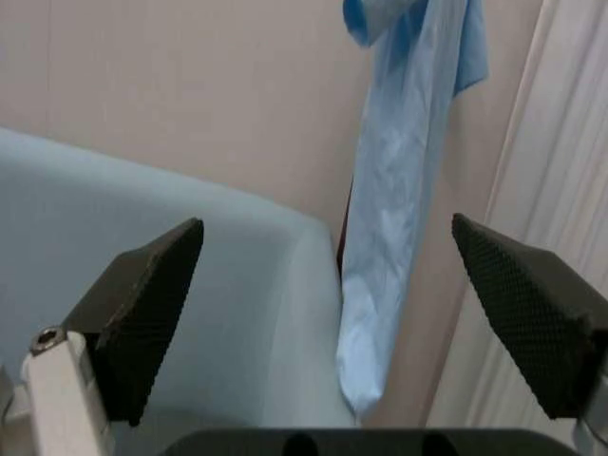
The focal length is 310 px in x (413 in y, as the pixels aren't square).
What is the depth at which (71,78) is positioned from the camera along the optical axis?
2.082ft

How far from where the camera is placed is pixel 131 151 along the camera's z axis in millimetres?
687

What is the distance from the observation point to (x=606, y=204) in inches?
22.49

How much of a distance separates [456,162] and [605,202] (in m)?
0.29

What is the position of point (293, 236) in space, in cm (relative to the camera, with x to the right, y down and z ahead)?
(-1.7, 0.9, 65.9)

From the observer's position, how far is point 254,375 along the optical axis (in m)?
0.69

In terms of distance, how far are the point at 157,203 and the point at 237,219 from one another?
0.17m

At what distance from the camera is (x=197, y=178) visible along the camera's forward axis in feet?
2.35

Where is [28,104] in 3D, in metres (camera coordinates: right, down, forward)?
(-0.576, -0.200, 0.645)

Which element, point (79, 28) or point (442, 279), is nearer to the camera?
point (79, 28)

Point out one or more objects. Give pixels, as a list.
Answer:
- shirt (399, 189)

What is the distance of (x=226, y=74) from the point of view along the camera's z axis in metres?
0.68

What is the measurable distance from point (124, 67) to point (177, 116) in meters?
0.12

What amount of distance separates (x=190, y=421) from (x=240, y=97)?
1.841 ft

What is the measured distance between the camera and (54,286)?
621 millimetres

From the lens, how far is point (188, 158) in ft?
2.30
